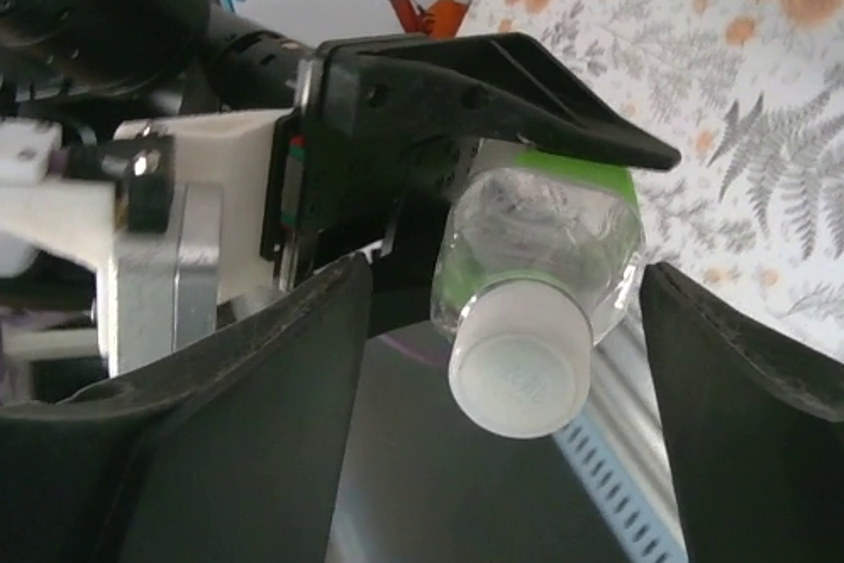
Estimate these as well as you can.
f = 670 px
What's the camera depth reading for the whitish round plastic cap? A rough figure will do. 159 millimeters
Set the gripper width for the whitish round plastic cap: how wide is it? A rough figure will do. 33 millimeters
